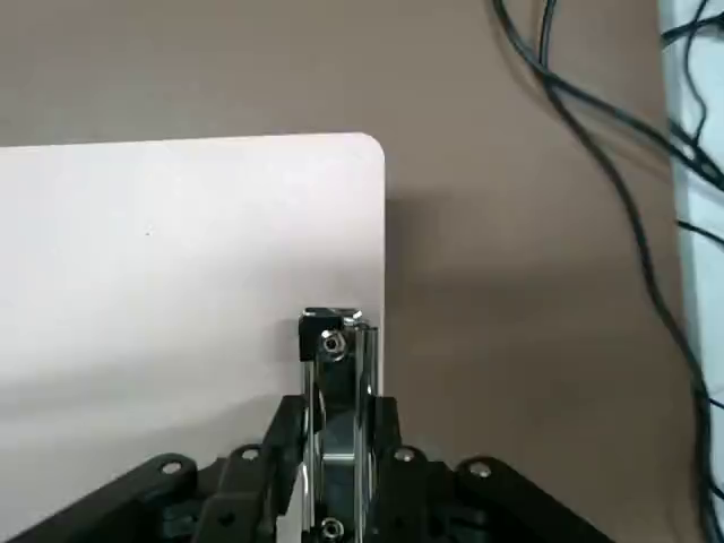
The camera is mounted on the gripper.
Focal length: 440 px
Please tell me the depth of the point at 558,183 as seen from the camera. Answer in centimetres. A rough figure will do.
28 cm
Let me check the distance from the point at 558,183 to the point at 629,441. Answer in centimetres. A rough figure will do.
19 cm
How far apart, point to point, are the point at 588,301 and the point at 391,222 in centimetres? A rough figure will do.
14 cm
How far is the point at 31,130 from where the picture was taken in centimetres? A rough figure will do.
25 cm
